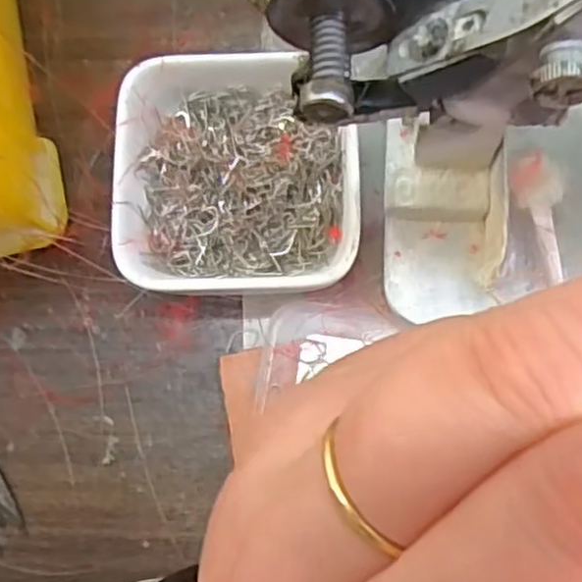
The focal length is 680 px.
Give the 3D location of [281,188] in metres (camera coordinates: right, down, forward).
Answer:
(-0.003, -0.035, 0.237)

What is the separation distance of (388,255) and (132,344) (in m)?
0.100

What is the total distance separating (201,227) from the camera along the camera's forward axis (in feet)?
0.794

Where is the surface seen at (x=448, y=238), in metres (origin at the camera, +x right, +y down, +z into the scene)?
(0.053, -0.018, 0.226)

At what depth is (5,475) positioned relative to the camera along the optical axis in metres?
0.252

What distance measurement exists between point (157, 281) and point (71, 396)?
0.062 m

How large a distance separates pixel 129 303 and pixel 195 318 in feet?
0.085

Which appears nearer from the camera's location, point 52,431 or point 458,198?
point 458,198

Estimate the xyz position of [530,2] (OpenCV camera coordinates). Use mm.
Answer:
(40, -48, 110)

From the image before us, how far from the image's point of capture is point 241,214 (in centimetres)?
24.1

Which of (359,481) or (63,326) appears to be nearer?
(359,481)

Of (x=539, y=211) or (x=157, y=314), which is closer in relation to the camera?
(x=539, y=211)

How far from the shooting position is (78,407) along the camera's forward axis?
0.835 ft

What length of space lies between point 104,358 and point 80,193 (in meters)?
0.063

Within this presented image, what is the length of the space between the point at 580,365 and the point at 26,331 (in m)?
0.230

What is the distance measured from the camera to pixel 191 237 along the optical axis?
24.2 centimetres

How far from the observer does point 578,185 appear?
22.1 cm

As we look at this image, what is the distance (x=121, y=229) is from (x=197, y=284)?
1.24 inches

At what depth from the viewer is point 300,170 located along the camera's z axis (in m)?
0.235

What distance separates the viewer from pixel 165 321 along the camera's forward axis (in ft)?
0.838

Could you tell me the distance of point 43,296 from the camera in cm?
26.0

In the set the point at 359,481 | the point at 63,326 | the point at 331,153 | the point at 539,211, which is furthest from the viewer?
the point at 63,326

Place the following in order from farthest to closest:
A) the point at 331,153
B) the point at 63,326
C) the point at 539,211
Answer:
the point at 63,326, the point at 331,153, the point at 539,211
